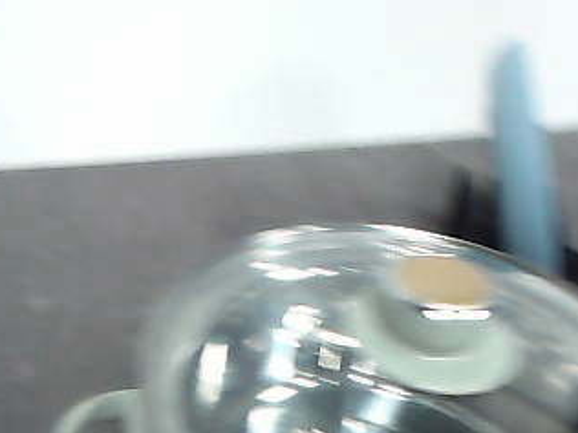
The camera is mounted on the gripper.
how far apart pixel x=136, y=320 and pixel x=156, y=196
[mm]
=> Approximately 179 mm
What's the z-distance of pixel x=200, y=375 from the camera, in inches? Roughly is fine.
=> Approximately 15 in
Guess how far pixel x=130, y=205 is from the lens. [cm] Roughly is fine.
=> Approximately 73 cm
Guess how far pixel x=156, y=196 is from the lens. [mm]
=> Approximately 747 mm
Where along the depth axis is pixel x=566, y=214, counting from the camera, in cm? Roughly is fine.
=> Approximately 80 cm
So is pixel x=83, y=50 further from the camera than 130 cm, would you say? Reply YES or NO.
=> NO
